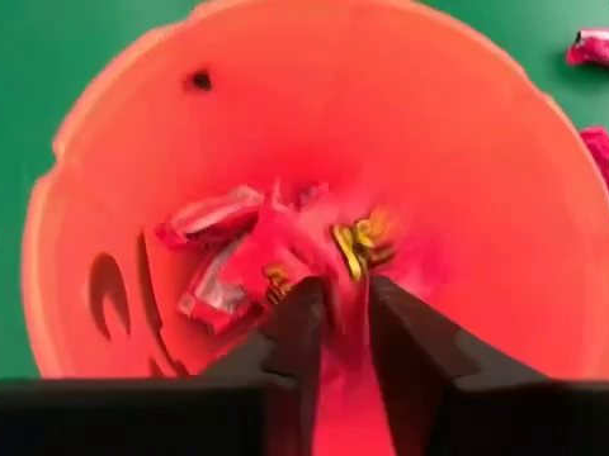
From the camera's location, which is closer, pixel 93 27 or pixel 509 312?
pixel 509 312

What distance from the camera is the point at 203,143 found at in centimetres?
15.4

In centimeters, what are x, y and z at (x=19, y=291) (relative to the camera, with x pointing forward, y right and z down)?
(22.5, -15.6, 3.5)

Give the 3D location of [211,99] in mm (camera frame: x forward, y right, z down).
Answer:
(146, -33, -46)

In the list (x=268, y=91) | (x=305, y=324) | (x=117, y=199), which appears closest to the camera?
(x=305, y=324)

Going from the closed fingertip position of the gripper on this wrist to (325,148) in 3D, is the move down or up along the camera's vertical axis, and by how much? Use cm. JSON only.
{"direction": "up", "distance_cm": 5.1}

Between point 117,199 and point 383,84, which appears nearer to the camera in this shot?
point 117,199

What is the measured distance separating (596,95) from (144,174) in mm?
352

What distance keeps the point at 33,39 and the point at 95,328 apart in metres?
0.236

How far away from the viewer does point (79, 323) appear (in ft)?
0.371

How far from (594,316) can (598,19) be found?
0.333 m

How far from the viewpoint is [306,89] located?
0.518 ft

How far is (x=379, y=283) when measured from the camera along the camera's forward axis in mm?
96

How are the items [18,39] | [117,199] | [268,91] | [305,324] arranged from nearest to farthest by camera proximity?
[305,324] → [117,199] → [268,91] → [18,39]

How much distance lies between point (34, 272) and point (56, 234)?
0.040 ft

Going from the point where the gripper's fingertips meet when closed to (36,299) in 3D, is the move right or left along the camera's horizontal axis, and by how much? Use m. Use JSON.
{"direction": "left", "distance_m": 0.078}

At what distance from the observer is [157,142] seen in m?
0.140

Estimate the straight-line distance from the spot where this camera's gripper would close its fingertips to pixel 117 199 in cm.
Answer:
8.0

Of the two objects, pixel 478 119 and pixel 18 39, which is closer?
pixel 478 119

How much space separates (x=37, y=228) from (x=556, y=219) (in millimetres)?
163

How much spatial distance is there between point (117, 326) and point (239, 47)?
0.099 meters

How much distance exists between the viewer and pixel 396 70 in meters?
0.154

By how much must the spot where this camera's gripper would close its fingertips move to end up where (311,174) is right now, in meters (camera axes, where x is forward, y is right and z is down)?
(0.067, -0.008, -0.041)

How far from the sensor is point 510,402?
4.3 centimetres

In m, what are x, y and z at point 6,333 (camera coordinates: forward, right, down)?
(0.219, -0.159, 0.057)

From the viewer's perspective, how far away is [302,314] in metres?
0.079

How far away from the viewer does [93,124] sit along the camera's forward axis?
0.119 meters
